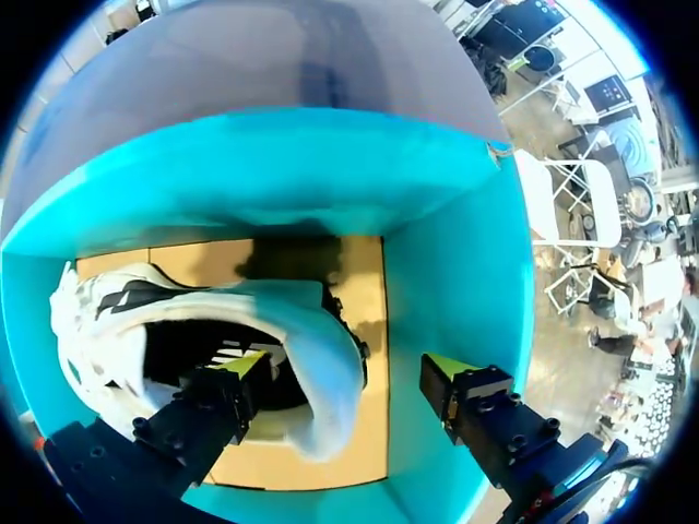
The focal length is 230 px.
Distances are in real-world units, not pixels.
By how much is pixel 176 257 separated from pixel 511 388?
0.773ft

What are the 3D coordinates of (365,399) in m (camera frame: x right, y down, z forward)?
(0.016, 0.120, 0.187)

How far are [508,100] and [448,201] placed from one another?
8.107ft

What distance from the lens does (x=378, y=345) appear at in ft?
0.625

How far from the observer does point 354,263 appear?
0.619ft

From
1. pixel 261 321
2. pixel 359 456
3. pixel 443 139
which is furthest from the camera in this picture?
pixel 359 456

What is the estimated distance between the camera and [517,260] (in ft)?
0.209

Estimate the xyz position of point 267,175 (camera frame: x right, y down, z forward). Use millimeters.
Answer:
(-29, -33, 74)

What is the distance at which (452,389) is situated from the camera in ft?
0.215

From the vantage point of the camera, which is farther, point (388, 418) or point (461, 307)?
point (388, 418)

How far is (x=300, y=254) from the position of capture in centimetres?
18.0

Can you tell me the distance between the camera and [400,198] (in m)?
0.102

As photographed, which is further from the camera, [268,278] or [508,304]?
[268,278]

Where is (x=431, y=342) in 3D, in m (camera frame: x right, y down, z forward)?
(0.049, 0.043, 0.123)

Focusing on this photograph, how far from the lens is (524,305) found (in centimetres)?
6.1

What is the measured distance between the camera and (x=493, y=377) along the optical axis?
0.203 ft

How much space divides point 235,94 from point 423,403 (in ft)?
1.079

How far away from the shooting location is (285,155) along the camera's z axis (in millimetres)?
64

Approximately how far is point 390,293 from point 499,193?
0.127 m

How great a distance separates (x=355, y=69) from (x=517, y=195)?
262mm

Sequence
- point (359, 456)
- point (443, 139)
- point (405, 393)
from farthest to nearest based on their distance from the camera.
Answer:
point (359, 456)
point (405, 393)
point (443, 139)

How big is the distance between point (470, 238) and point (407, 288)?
2.77 inches
